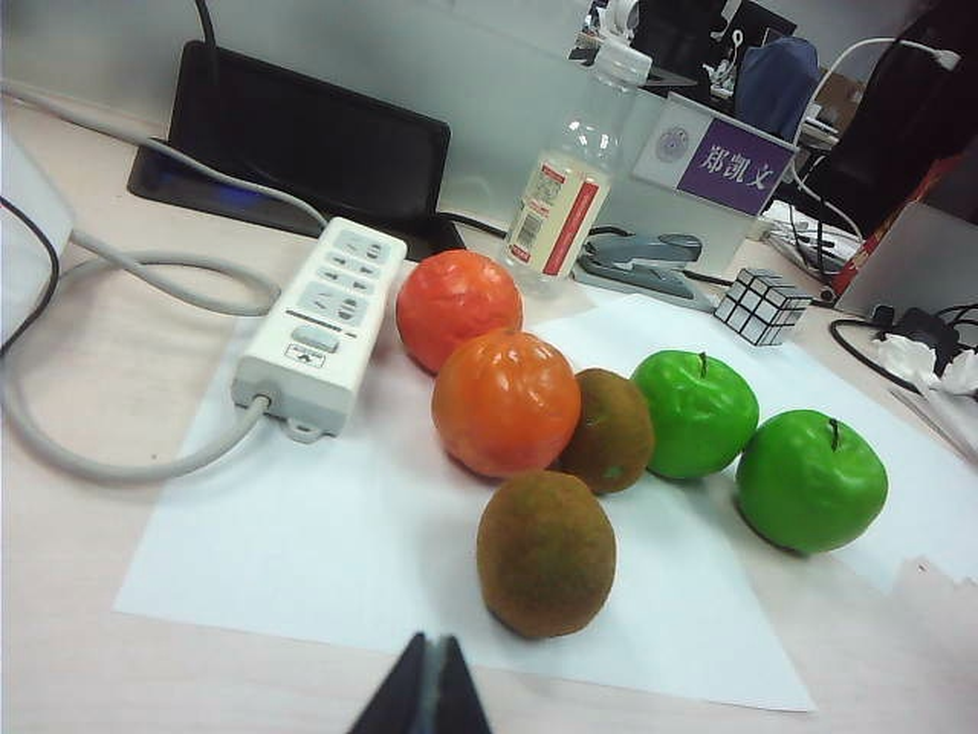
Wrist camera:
Looking at the image, does the white power strip near column 307, row 355 sit to the right of the end effector?
Answer: No.
how far forward along the gripper's axis is the white power strip near column 307, row 355 relative to the finger tips
Answer in centimetres. Tell me briefly.
Answer: Still 23.1 centimeters.
